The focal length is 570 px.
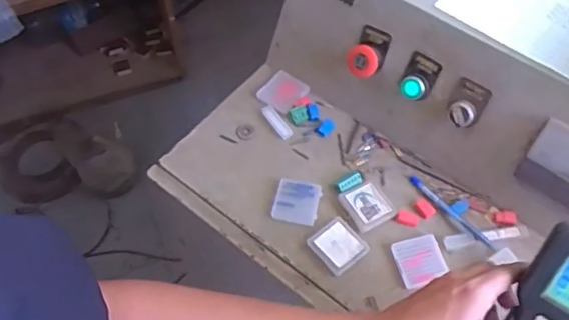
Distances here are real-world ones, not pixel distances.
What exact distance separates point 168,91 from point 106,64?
243mm

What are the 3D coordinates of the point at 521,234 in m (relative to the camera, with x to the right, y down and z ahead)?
(0.274, 0.086, 0.664)

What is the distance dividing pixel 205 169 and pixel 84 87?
1.368m

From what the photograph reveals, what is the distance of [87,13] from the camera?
79.52 inches

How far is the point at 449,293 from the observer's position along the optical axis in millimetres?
455

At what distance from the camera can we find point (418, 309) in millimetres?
452

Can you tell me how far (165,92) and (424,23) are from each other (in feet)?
4.718

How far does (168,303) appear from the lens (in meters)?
0.469

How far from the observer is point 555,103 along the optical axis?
617 mm

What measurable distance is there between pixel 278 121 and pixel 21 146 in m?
1.413

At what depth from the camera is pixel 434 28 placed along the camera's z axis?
2.173 ft

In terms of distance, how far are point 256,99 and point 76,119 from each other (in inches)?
50.26

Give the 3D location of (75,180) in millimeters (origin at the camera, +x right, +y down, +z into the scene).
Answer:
(-634, 62, 1742)

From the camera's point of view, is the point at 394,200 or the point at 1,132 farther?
the point at 1,132

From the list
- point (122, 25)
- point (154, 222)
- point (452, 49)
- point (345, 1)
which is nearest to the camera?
point (452, 49)

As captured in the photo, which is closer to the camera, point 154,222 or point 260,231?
point 260,231

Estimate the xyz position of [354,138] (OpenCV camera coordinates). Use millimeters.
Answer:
(91, -28, 748)

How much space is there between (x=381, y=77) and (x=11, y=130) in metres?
1.532

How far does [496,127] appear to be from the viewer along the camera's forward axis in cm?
65.7

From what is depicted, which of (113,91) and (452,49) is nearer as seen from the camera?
(452,49)

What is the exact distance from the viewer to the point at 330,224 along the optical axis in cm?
67.3

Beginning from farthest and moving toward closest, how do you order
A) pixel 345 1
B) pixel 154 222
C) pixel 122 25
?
pixel 122 25
pixel 154 222
pixel 345 1

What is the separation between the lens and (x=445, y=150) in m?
0.700
